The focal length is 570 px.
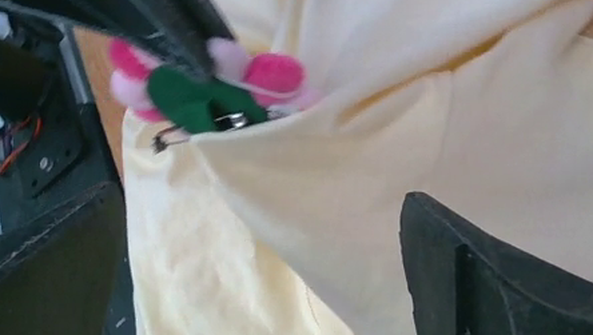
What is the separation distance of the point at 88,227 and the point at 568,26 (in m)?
0.26

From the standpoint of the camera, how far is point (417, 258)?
0.13m

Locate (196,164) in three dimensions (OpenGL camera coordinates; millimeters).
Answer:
(-60, 2, -344)

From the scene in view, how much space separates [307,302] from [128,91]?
0.594 feet

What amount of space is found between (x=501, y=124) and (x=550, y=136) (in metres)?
0.03

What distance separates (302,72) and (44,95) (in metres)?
0.38

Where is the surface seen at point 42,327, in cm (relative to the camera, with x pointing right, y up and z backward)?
(-4.5, -2.8, -10.1)

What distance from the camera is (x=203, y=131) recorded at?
184mm

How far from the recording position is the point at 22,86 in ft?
1.53

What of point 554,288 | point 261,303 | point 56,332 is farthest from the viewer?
point 261,303

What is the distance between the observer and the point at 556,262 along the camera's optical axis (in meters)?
0.27

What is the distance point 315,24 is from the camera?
331mm

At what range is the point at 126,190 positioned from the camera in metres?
0.36

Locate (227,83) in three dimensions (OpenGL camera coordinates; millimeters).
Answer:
(-21, 25, -169)

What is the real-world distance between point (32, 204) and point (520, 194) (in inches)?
14.61

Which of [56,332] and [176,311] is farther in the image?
[176,311]

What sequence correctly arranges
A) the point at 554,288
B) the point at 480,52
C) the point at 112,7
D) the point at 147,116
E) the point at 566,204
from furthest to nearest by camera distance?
the point at 480,52, the point at 566,204, the point at 147,116, the point at 112,7, the point at 554,288

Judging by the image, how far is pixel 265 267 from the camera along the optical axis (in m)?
0.33

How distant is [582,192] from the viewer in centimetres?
26.9

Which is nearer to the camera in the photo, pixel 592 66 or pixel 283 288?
pixel 592 66

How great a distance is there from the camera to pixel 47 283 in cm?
10.3

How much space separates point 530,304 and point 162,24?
0.364 ft

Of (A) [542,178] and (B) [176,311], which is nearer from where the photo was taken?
(A) [542,178]
